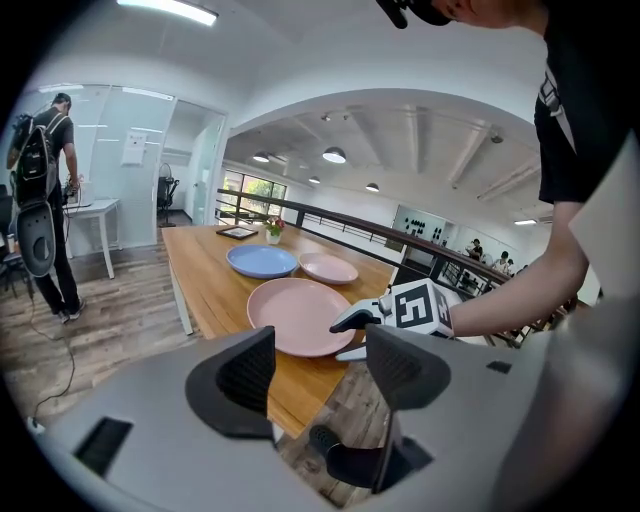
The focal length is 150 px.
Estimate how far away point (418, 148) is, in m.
3.37
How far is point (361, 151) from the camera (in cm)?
445.8
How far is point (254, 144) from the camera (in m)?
4.37
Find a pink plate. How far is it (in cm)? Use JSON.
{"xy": [301, 308], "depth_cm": 35.6}
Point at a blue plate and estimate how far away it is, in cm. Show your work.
Position in the image: (263, 262)
Edge pixels: (229, 262), (296, 262)
Apparent size = 296 - 229 = 67 px
Physical size ≈ 23.4 cm
Distance from the camera = focal length × physical size / apparent size = 150 × 23.4 / 67 = 52.4 cm
